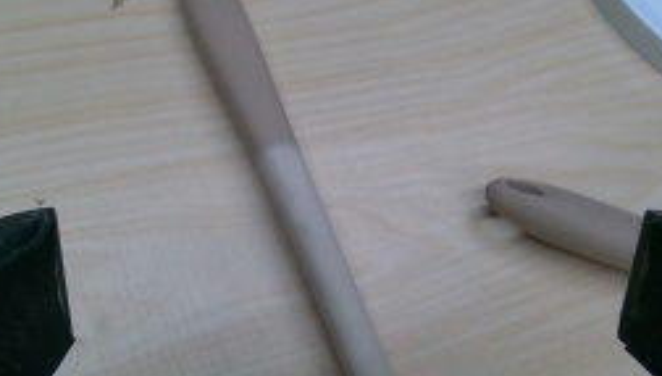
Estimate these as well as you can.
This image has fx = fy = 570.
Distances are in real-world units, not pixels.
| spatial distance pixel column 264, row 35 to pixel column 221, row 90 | 0.041 m |
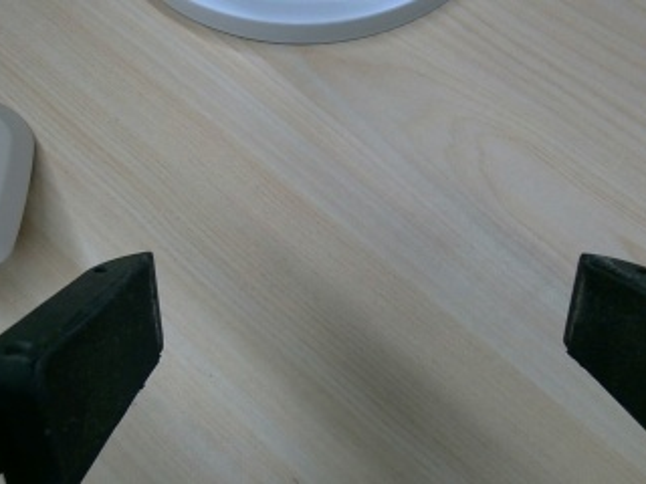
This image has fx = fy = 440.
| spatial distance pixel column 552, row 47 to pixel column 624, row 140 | 0.052 m |
